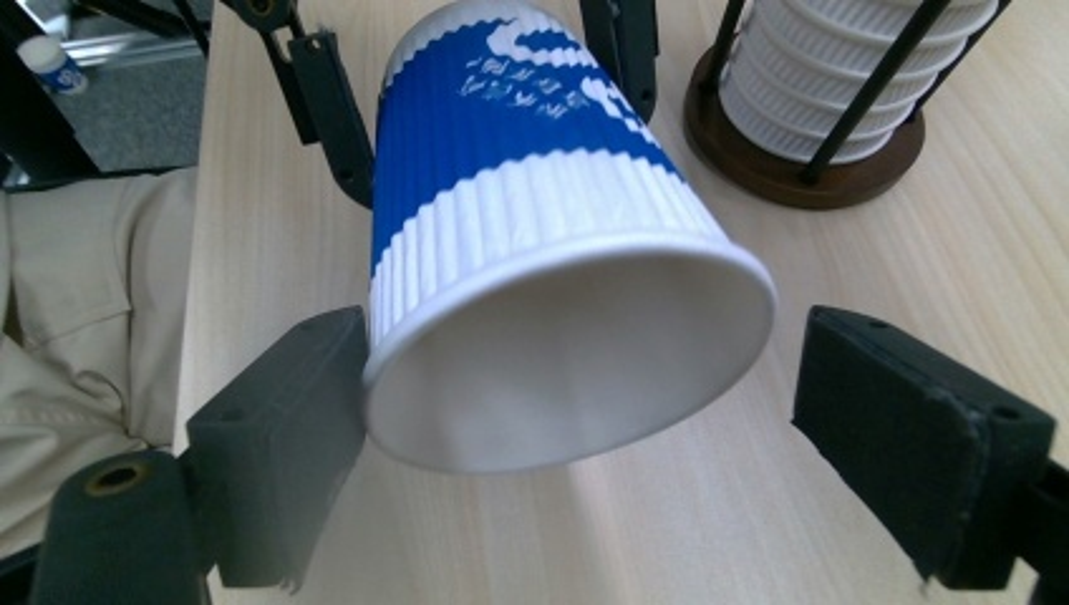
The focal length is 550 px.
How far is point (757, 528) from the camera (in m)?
0.188
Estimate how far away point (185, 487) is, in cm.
5.9
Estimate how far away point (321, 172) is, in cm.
25.1
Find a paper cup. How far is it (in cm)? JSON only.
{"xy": [581, 366], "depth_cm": 13.2}
